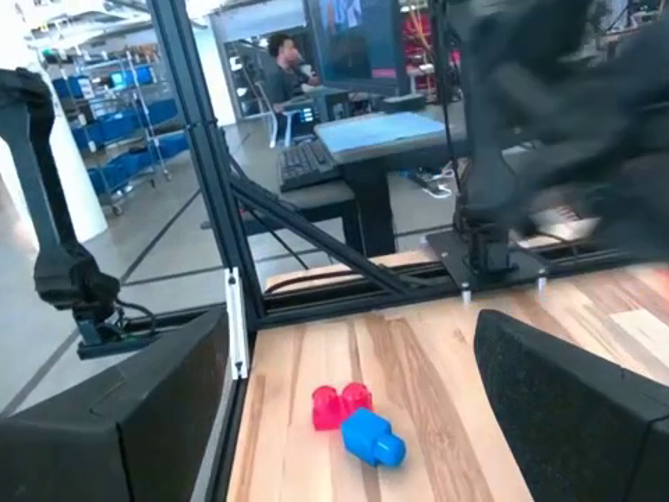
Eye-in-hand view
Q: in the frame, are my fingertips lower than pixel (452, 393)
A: No.
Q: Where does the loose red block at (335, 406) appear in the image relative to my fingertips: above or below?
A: Below.
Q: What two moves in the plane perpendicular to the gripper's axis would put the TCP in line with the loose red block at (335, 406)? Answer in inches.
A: 0.5 in right and 10.0 in down.
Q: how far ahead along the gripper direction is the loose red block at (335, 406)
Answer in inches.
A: 11.1 in.
